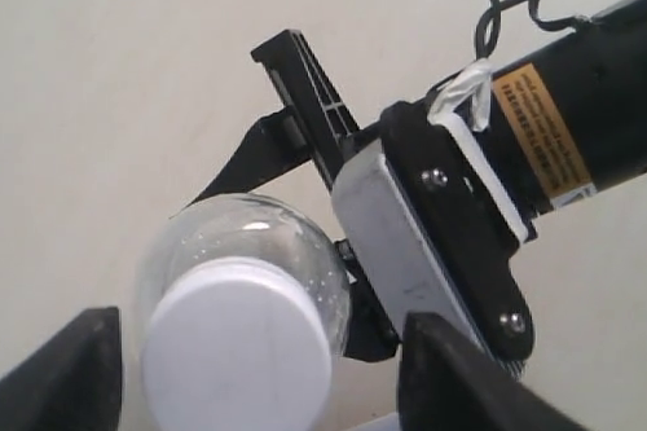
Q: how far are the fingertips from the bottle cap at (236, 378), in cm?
1.1
